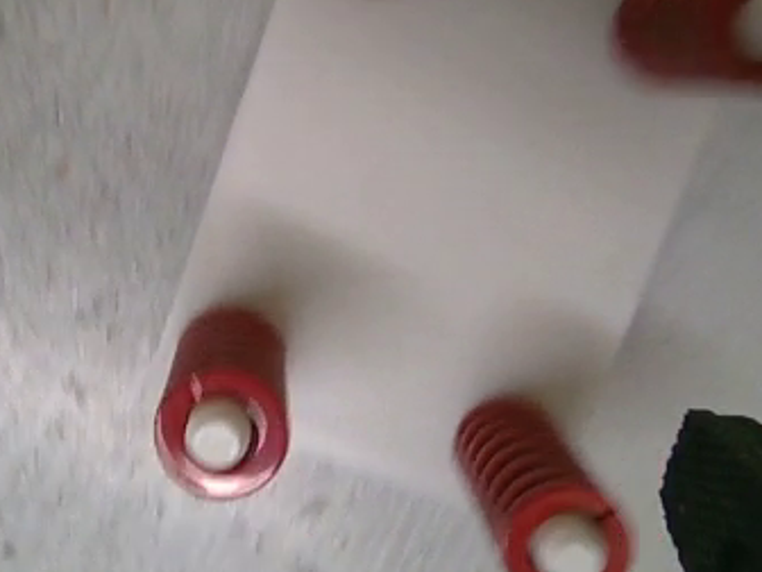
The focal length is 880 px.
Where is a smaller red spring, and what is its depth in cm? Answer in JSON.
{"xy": [522, 470], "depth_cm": 19.9}
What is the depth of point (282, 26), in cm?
24.3
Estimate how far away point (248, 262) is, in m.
0.241
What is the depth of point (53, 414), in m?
0.261
